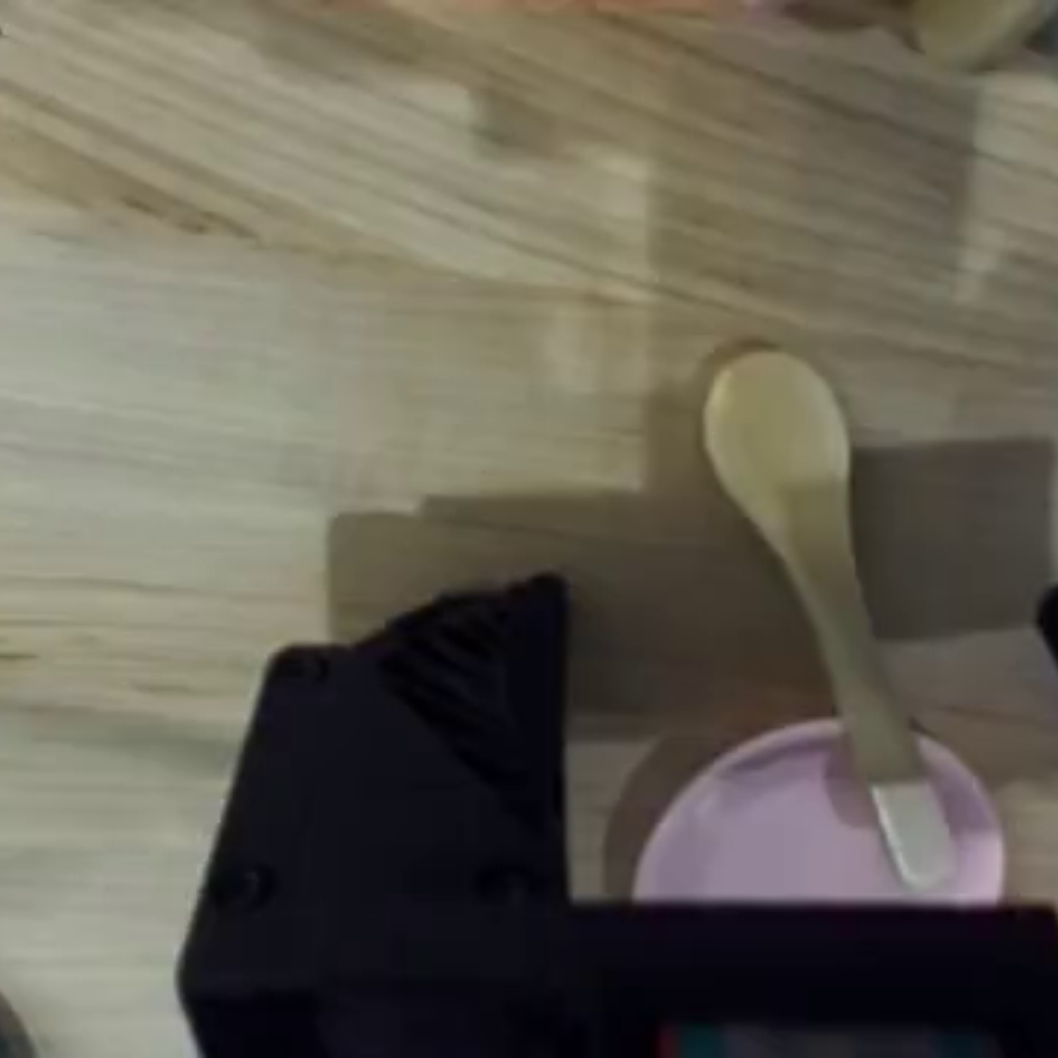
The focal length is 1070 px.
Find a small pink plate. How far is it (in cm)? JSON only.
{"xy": [765, 836], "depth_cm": 22.3}
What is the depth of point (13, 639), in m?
0.196
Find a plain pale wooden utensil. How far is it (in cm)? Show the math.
Pixel: (771, 412)
Endpoints: (742, 356), (955, 853)
Span in pixels = sqrt((955 - 742)**2 + (853 - 356)**2) = 541 px
Physical span ~ 11.0 cm
Distance = focal length * physical span / span in pixels = 1070 * 11.0 / 541 = 21.8 cm
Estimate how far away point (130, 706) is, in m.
0.203
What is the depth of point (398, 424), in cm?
19.4
